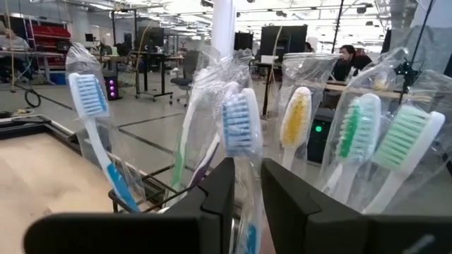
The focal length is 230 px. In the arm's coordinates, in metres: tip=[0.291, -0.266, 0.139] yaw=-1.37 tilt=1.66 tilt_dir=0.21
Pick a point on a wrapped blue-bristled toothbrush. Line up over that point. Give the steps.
Wrapped blue-bristled toothbrush: pixel (240, 123)
Going straight down, the gripper lands at: (248, 166)
Error right in the picture: about -0.004 m
Error up in the picture: about 0.004 m
Picture right, in the arm's axes = (cos(yaw), sin(yaw)) = (cos(-1.37), sin(-1.37)) = (0.199, -0.980)
Picture up, in the arm's axes = (-sin(yaw), cos(yaw)) = (0.980, 0.199)
Move = error right * picture right + error up * picture up = -0.004 * (0.199, -0.980) + 0.004 * (0.980, 0.199) = (0.003, 0.005) m
Goal = tip + move = (0.291, -0.266) + (0.003, 0.005) = (0.294, -0.261) m
Distance to move = sqrt(0.003^2 + 0.005^2) = 0.006 m
Lined up to begin with (within 0.02 m)? 0.006 < 0.02, so yes
